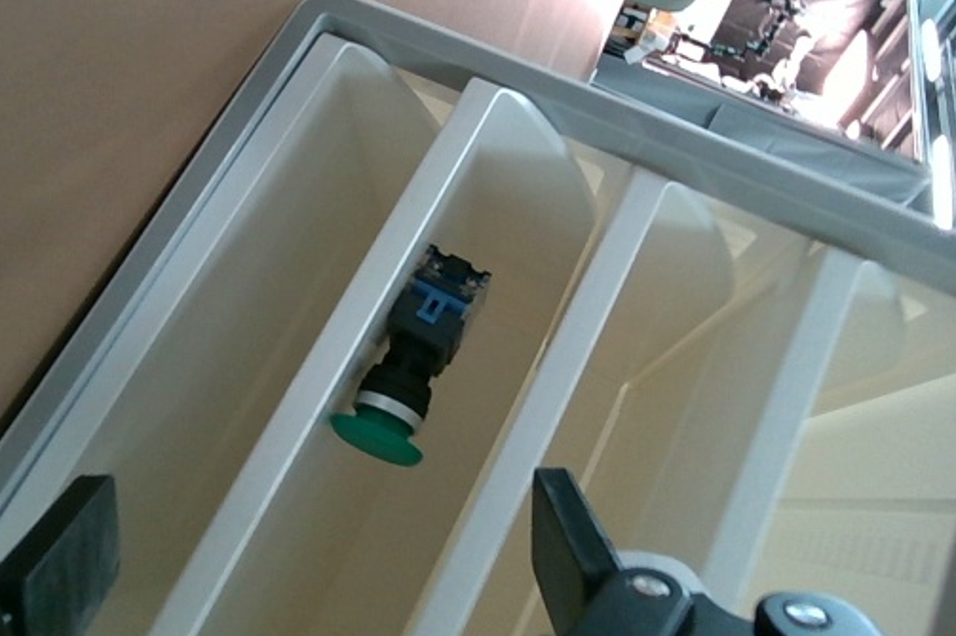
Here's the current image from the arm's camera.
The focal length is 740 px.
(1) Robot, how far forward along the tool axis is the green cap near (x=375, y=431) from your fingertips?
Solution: 113 millimeters.
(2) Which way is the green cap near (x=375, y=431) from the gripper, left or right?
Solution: Right.
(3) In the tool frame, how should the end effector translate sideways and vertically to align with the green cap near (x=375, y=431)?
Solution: Right: 10 millimeters / down: 31 millimeters.
